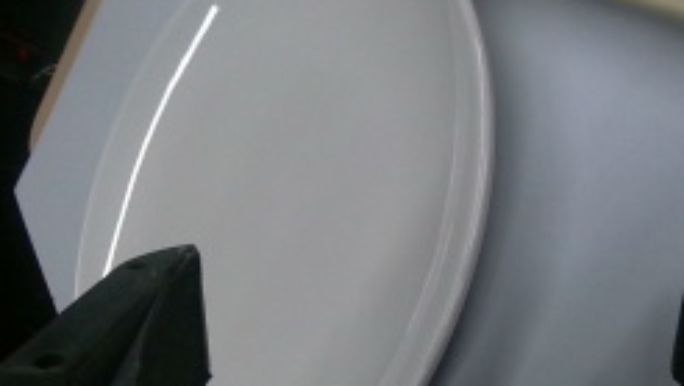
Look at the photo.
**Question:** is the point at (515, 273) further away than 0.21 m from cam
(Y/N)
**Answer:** N

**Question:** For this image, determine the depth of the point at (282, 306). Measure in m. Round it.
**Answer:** 0.18

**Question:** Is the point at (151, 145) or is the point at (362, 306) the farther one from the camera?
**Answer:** point at (151, 145)

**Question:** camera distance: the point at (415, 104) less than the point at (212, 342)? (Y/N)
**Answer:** Y

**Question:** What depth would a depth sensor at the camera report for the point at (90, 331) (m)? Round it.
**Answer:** 0.07

